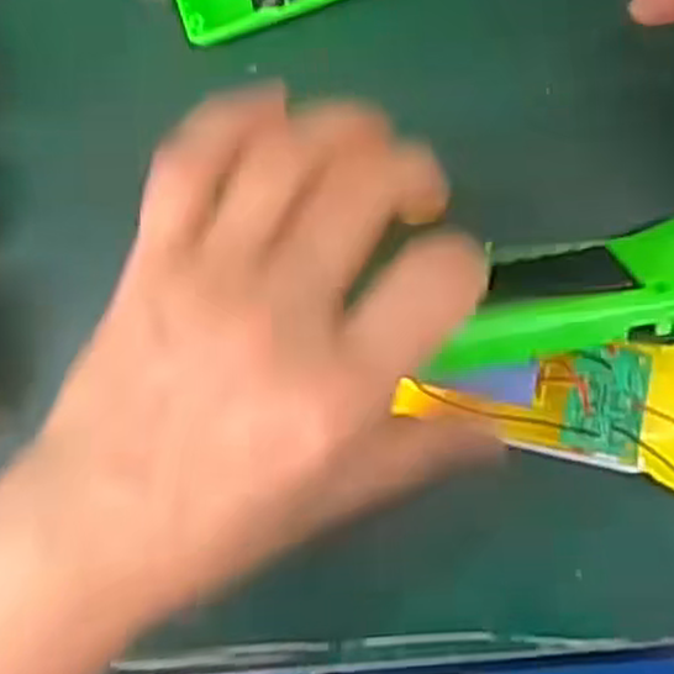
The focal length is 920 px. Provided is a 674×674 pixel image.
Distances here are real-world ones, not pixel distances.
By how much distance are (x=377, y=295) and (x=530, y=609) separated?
6.44 inches

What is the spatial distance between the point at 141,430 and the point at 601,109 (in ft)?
0.670

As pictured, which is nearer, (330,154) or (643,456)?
(330,154)

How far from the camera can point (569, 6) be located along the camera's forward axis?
1.047 feet

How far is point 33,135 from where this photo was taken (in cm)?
36.6

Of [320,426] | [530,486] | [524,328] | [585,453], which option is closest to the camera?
[320,426]

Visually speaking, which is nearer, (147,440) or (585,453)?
(147,440)

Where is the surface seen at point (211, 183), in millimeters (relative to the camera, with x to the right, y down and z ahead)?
(-32, -40, 237)

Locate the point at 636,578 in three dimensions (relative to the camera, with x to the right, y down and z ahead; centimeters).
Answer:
(10.6, 8.4, 33.1)

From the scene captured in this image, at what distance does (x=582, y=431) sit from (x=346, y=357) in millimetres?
115

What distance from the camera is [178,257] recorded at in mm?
238

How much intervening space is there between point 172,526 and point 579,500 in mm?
164

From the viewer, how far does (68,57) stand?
1.187ft

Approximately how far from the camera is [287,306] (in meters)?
0.230

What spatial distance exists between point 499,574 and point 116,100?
23.2 centimetres

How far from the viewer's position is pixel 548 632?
336 millimetres

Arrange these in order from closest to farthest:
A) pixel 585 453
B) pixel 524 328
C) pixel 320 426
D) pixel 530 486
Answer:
pixel 320 426 → pixel 524 328 → pixel 585 453 → pixel 530 486

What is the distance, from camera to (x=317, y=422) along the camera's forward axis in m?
0.227

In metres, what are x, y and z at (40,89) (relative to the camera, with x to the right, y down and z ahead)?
(-0.118, -0.099, 0.364)

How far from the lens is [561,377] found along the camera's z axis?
1.004ft

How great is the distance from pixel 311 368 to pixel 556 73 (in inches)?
6.77

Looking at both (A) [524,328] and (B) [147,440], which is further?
(A) [524,328]

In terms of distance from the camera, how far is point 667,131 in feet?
1.065
